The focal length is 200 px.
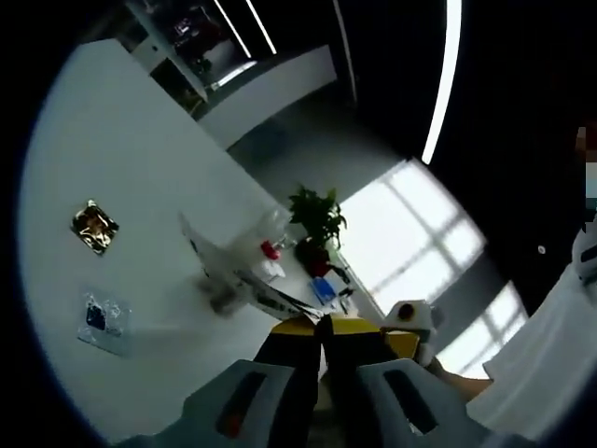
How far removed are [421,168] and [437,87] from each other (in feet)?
4.159

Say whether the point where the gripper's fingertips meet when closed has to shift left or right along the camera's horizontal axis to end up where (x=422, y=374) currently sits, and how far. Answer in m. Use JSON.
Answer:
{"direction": "right", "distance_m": 0.036}

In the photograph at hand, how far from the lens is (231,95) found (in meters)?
1.918

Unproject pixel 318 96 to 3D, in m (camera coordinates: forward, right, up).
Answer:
(3.190, 0.013, 2.572)

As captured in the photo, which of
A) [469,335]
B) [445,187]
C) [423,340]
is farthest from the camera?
[445,187]

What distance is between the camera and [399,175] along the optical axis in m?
2.566

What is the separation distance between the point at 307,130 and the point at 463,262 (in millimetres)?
3052

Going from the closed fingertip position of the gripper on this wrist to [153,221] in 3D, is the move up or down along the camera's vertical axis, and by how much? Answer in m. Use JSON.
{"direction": "up", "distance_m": 0.064}

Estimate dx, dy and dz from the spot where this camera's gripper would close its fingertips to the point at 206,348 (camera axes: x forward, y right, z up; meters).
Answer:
(0.071, -0.144, -0.106)

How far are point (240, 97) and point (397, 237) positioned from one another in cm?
272.9

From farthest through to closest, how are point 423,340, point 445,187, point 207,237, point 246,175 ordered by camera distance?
1. point 445,187
2. point 246,175
3. point 207,237
4. point 423,340

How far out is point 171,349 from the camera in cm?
14.5

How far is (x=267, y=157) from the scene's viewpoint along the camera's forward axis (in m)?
2.935

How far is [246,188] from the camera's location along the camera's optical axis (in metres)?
1.006

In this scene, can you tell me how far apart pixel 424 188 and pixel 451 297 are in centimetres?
151.3

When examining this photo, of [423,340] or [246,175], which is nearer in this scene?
[423,340]

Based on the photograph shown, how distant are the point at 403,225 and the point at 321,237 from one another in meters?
1.653

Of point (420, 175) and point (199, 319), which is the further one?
point (420, 175)

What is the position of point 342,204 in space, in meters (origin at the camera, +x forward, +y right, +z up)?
(2.586, 0.329, 0.332)

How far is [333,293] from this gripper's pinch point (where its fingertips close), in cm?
77.4

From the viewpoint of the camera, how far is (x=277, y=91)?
7.231 feet

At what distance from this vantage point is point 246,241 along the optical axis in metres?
0.255

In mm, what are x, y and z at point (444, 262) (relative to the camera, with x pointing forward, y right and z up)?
(2102, 1595, -411)

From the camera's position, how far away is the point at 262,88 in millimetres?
2048

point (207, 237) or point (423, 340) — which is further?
point (207, 237)

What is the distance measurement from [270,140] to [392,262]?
2.640m

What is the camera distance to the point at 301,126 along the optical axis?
2.988 metres
